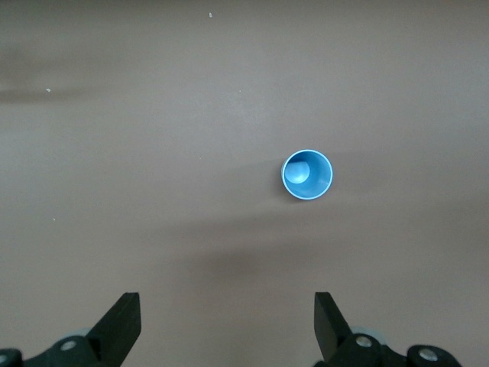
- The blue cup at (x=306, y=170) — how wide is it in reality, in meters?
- around 0.089 m
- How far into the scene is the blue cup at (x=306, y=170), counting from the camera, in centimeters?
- around 56.1 cm
